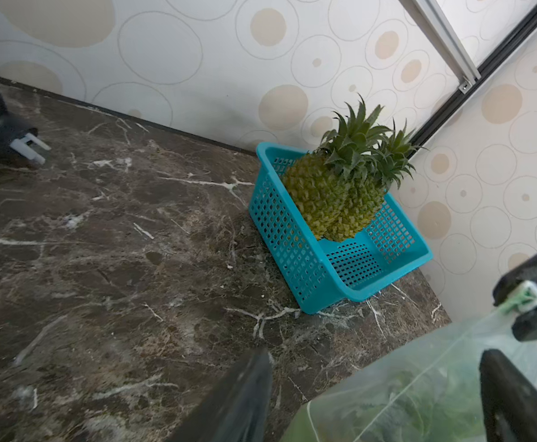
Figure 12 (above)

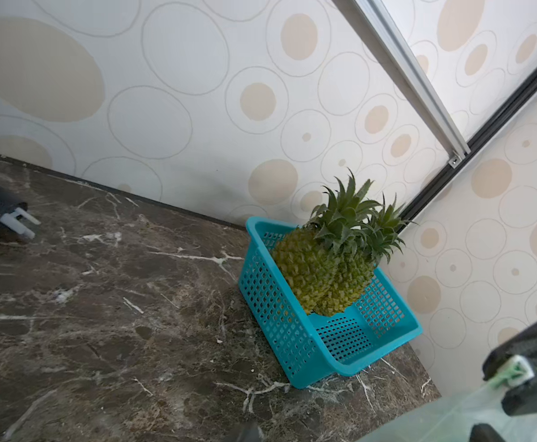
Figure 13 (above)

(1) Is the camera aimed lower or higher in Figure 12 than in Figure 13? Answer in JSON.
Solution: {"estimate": "lower"}
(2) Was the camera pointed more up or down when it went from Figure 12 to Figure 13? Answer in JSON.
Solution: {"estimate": "up"}
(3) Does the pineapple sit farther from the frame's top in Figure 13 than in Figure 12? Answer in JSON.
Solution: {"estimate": "yes"}
